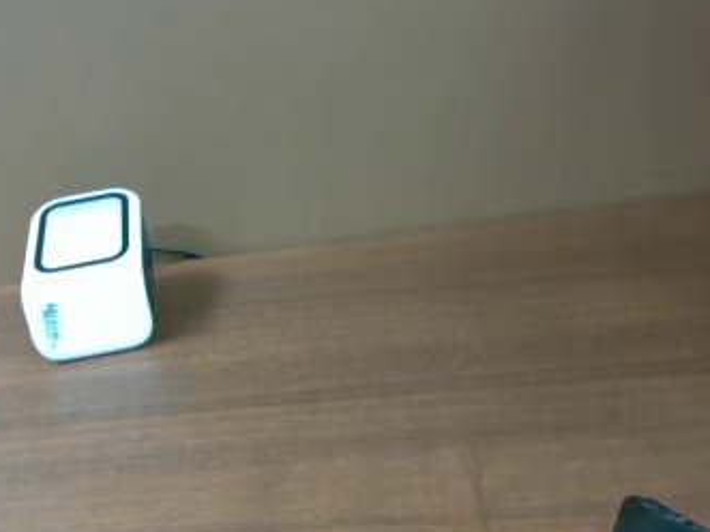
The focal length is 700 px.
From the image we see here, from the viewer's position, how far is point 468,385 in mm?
426

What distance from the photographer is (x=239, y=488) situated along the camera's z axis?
36.3cm

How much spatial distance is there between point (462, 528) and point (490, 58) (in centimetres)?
38.6

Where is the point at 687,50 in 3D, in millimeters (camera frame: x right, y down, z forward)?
(262, -172, 587)

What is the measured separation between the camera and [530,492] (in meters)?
0.34

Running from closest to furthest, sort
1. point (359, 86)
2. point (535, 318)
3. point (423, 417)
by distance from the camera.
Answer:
1. point (423, 417)
2. point (535, 318)
3. point (359, 86)

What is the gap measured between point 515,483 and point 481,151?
334 millimetres

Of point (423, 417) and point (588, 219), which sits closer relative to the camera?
point (423, 417)

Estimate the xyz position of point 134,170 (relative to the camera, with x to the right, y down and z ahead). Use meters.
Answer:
(-0.195, -0.084, 0.595)

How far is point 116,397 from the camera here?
1.470ft

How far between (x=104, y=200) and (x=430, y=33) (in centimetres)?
29.2

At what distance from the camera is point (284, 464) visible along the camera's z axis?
1.234 ft

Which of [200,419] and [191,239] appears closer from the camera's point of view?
[200,419]

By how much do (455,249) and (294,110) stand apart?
17.7 centimetres

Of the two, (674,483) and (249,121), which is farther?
(249,121)

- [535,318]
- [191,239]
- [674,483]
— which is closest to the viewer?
[674,483]

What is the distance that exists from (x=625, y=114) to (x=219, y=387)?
40.5cm

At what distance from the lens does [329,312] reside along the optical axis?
52.1 cm

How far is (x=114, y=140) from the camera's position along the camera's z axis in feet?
1.91

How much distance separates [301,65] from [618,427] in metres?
0.36

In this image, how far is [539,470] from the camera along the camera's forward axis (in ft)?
1.17

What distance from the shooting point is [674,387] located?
0.41 m

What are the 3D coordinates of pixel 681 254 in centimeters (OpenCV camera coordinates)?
(24.0, -0.9, 54.7)
